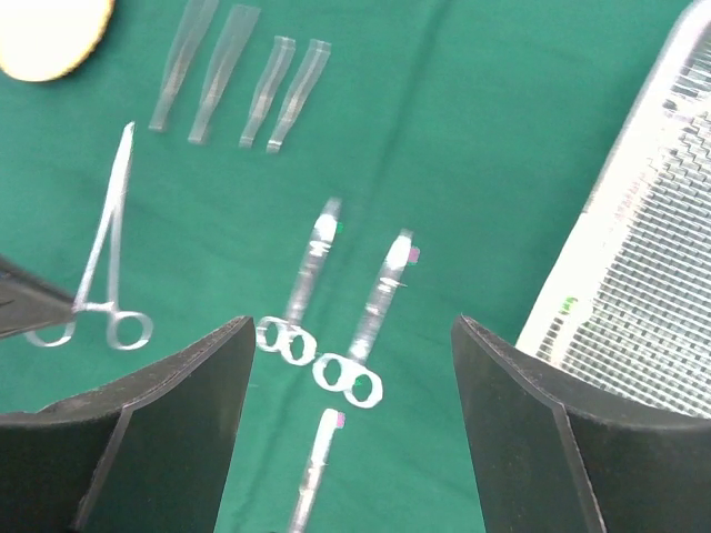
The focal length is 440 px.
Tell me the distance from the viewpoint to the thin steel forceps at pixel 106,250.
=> 43.7 cm.
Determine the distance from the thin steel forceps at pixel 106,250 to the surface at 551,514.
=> 46.6 cm.
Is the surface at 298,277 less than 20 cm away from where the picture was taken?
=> No.
